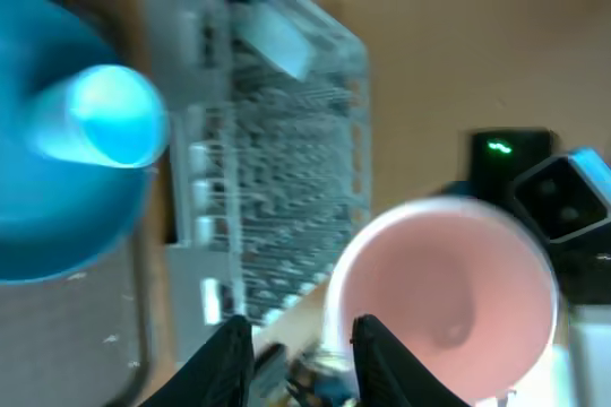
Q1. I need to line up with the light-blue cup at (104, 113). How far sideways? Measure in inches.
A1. 6.0 in left.

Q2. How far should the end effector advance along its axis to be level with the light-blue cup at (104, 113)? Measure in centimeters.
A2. 21.8 cm.

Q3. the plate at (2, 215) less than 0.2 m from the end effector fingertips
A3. No.

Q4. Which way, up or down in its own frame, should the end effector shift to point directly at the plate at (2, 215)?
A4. Down.

